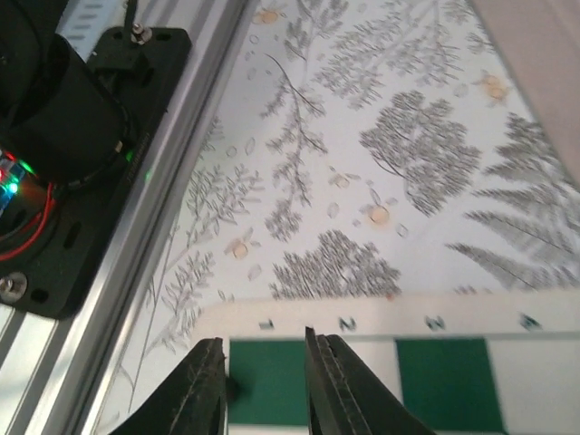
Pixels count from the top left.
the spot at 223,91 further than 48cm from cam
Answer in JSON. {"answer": false}
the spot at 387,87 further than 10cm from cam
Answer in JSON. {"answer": true}
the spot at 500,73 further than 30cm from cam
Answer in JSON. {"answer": false}
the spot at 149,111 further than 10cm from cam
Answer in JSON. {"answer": true}
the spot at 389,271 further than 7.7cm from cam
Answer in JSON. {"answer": true}
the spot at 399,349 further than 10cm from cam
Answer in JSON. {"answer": true}
